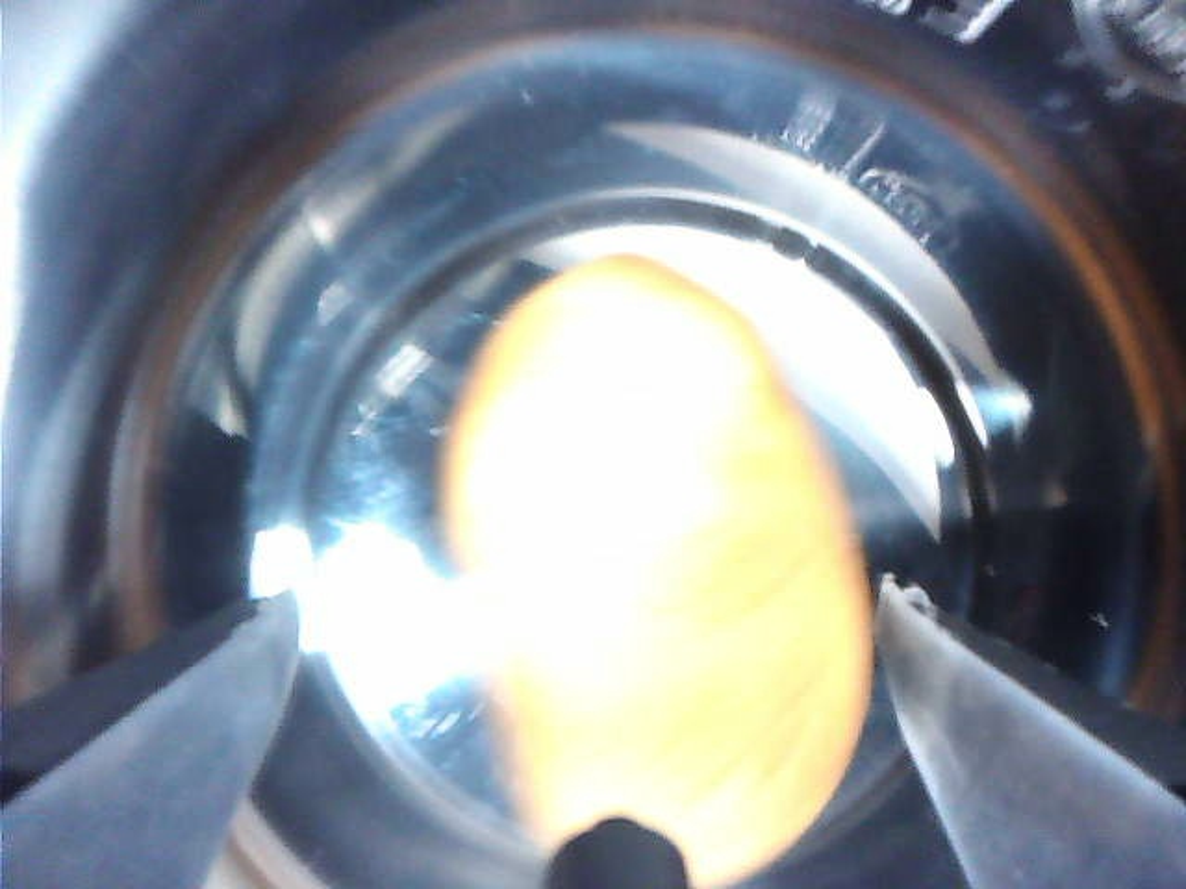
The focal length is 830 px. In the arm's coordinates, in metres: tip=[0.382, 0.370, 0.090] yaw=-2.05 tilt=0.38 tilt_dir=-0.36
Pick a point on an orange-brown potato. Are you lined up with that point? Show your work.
Orange-brown potato: at (649, 556)
Going straight down, the gripper lands at: (606, 602)
Offset right in the picture ≈ 0.007 m
Offset up in the picture ≈ 0.010 m
Picture right, in the arm's axes = (cos(yaw), sin(yaw)) = (cos(-2.05), sin(-2.05)) = (-0.461, -0.887)
Picture up, in the arm's axes = (-sin(yaw), cos(yaw)) = (0.887, -0.461)
Move = offset right · picture right + offset up · picture up = 0.007 · (-0.461, -0.887) + 0.010 · (0.887, -0.461) = (0.006, -0.011) m
New position = tip + move = (0.382, 0.370) + (0.006, -0.011) = (0.388, 0.359) m
Distance to move = √(0.006² + (-0.011)²) = 0.013 m
Lined up (within 0.02 m)? 0.013 < 0.02, so yes
